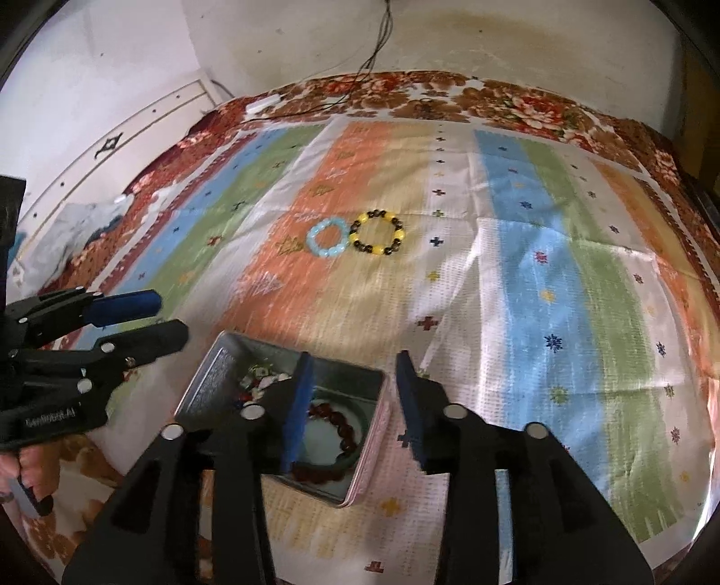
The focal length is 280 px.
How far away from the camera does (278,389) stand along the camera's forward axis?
8.6cm

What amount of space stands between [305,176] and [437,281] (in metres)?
0.330

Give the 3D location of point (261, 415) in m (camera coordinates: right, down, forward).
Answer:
(-0.028, 0.035, 0.071)

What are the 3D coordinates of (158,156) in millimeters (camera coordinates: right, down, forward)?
(-746, -515, 732)

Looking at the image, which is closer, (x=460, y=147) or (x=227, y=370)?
(x=227, y=370)

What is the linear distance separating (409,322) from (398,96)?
2.621 feet

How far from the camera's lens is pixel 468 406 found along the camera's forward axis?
7.96 inches

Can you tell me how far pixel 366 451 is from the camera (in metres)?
0.139

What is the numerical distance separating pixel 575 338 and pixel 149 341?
0.351 meters

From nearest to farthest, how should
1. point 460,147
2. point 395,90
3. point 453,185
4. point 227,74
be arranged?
point 453,185, point 460,147, point 395,90, point 227,74

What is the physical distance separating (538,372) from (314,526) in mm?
234

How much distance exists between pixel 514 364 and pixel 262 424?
232 mm

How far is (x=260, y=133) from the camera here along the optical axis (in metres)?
0.689

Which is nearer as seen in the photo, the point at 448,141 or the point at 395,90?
the point at 448,141

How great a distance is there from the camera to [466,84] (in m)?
0.662

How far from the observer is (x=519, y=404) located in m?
0.198

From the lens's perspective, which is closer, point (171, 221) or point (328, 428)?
point (328, 428)

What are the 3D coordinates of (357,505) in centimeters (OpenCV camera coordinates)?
(-0.1, 15.6, 16.3)

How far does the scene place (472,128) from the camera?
56.2 cm

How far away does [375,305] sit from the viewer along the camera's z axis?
28.5cm

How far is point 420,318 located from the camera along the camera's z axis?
26.7 centimetres

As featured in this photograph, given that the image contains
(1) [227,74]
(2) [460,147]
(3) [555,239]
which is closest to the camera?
(3) [555,239]

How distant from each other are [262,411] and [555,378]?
256mm
